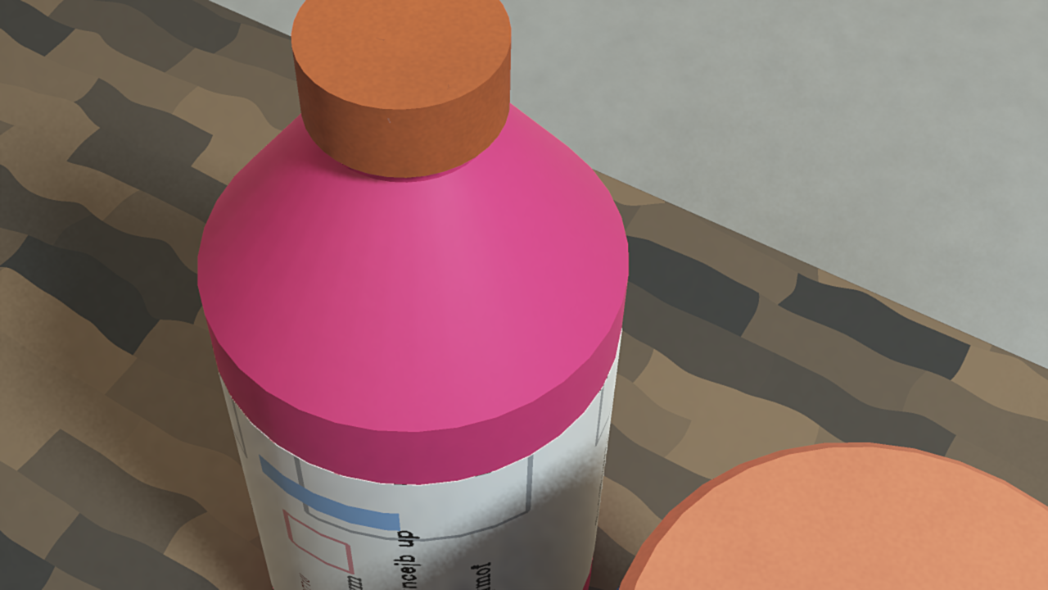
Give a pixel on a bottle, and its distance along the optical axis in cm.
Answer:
(417, 314), 20.7 cm

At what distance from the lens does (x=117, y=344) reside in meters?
0.351

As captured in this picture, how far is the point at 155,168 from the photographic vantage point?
0.387 metres

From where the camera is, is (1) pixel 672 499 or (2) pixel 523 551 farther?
(1) pixel 672 499

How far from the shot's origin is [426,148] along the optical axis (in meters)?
0.194

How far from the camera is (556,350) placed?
0.712ft

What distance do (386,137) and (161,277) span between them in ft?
0.617

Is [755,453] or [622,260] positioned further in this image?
[755,453]

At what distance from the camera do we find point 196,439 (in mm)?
335

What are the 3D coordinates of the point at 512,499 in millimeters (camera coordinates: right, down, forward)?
(-2, 33, 236)

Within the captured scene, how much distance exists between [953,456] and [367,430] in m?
0.176

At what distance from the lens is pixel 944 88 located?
171.3 cm

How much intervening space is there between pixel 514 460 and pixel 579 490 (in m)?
0.031

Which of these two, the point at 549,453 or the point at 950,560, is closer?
the point at 950,560

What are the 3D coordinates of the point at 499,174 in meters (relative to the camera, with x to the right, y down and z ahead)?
(-0.003, -0.017, 0.208)

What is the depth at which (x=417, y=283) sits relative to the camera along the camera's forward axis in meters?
0.206

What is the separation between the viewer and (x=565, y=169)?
0.226 m

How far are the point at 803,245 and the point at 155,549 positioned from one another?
130.2 centimetres
